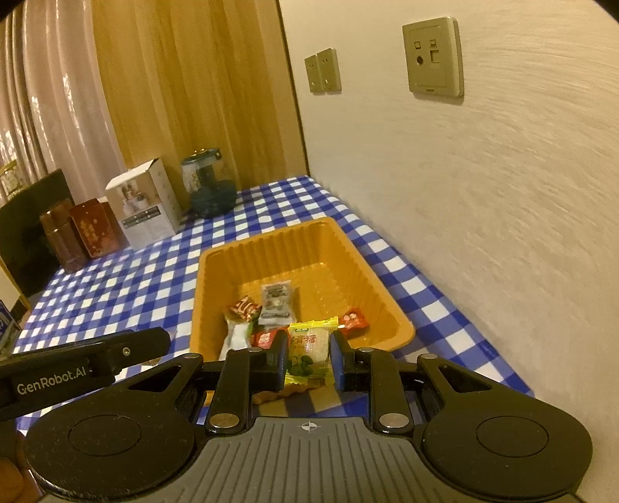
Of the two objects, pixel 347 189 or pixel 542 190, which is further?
pixel 347 189

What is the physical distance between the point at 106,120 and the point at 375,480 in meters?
1.791

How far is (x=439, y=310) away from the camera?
0.333 meters

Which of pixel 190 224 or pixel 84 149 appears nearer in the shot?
pixel 190 224

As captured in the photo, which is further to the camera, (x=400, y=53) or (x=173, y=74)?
(x=173, y=74)

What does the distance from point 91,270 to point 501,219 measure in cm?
84.4

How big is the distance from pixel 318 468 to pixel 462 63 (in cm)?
30.2

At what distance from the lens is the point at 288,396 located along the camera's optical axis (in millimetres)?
278

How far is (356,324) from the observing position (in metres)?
0.314

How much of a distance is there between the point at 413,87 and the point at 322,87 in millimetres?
302

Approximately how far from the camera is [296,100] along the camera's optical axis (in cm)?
70.3

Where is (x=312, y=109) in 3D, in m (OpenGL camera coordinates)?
(0.010, 0.381, -0.627)

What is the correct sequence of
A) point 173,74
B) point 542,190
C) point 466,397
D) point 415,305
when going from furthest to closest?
point 173,74, point 415,305, point 542,190, point 466,397

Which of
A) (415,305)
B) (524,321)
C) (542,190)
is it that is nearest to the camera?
(542,190)

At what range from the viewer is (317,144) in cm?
67.6

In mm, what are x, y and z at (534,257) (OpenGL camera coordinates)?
(196, 8, -194)

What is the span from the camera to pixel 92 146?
1187mm

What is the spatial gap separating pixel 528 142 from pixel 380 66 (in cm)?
23.6

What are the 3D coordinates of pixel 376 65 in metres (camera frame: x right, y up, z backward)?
(0.093, 0.274, -0.316)

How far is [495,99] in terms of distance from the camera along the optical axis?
17.6cm

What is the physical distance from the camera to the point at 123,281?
0.536 meters

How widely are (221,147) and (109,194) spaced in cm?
32.2

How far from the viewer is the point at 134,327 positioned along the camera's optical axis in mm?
409
